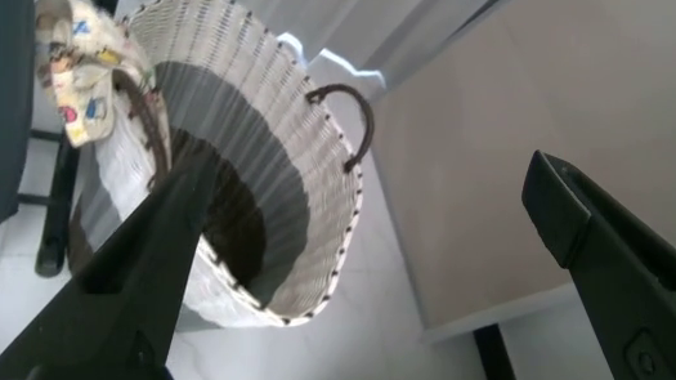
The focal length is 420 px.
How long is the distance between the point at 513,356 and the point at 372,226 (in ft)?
1.803

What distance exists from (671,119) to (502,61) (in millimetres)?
437

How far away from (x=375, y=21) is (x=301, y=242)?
3.220 ft

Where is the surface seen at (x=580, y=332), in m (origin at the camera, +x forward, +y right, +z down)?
(1.067, 0.622, 0.367)

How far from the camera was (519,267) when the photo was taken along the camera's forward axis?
1.041 meters

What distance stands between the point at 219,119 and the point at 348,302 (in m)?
0.571

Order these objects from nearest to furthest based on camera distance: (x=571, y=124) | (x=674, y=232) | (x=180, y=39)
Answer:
(x=180, y=39), (x=674, y=232), (x=571, y=124)

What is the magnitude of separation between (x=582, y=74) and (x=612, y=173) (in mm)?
256

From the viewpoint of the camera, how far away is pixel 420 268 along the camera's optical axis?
4.071ft

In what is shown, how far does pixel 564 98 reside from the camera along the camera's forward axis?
101.9cm

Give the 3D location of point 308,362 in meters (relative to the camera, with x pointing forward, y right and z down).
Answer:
(0.949, -0.067, 0.389)

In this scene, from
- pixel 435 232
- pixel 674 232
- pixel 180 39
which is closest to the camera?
pixel 180 39

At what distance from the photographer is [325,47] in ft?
4.907

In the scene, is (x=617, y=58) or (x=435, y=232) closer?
(x=617, y=58)

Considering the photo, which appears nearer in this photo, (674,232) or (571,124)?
(674,232)

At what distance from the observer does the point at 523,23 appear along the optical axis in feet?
3.680

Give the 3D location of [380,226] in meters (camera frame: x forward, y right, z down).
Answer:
(1.281, 0.130, 0.109)

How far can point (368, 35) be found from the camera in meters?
1.459

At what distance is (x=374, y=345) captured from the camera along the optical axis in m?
1.082

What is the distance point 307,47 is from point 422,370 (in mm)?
1077

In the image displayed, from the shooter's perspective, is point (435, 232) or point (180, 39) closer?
point (180, 39)

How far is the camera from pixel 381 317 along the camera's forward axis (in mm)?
1135

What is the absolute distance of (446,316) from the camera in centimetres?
116.2
